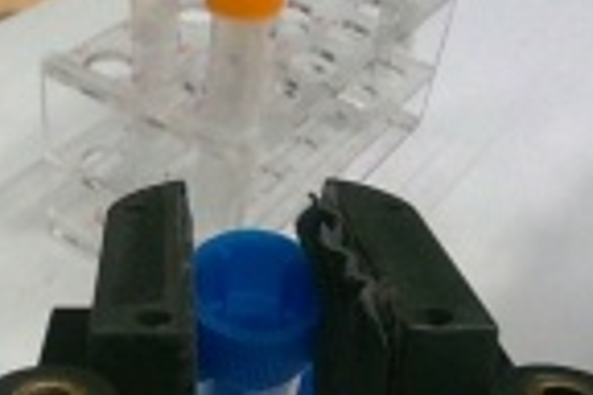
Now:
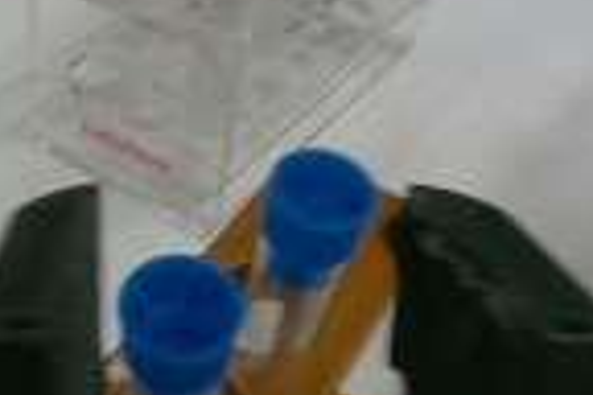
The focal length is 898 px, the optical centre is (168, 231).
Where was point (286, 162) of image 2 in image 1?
moved
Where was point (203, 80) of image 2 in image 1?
[212, 177]
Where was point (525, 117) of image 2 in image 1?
[535, 191]
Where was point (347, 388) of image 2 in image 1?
out of view
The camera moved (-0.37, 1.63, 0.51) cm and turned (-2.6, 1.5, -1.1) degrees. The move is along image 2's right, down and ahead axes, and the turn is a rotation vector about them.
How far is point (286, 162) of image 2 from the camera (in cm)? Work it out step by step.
In image 1: it moved, so can't triangulate
Estimated depth ≈ 13.7 cm
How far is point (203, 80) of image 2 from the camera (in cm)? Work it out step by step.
In image 1: (212, 177)
Lens distortion: small
With the camera's turn undone = (212, 177) rotated by (2.6, -1.5, 1.1) degrees = (190, 137)
Shift in y = 137 − 80 = 57 px
Pixels from centre = 137 − 231 = -94 px
Depth = (focal length × move down − pixels from centre × move ahead) / shift = (898 × 1.63 − (-94) × 0.51) / 57 = (1463.74 − (-47.94)) / 57 = 1511.68 / 57 = 26.5 cm
